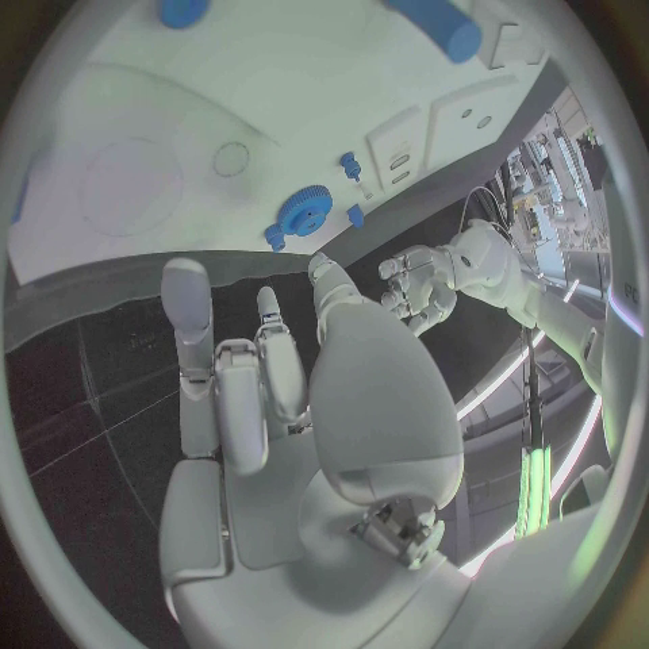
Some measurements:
1. Find the distance between the surface at (188, 215) and the surface at (444, 152). Use a full sentence.
Taking depth into account, the surface at (188, 215) and the surface at (444, 152) are 27.8 centimetres apart.
2. Straight-line distance, the surface at (295, 261) to the surface at (196, 203)? Use a full sentence.
A straight line from the surface at (295, 261) to the surface at (196, 203) would be 25.6 centimetres long.
3. What's the distance from my viewpoint to the surface at (196, 203)? Use a full sentence.
Measured from the camera, the surface at (196, 203) is 10.1 centimetres away.
4. Is the surface at (295, 261) less than 60 centimetres away from where the picture was taken? Answer yes or no.
yes
5. Report the depth difference of the surface at (463, 171) with respect to the surface at (444, 152). Use a full sentence.
The offset in depth of the surface at (463, 171) relative to the surface at (444, 152) is 8.5 centimetres.
6. Does the camera see the surface at (188, 215) at a greater distance than the surface at (283, 262)? Answer yes or no.
no
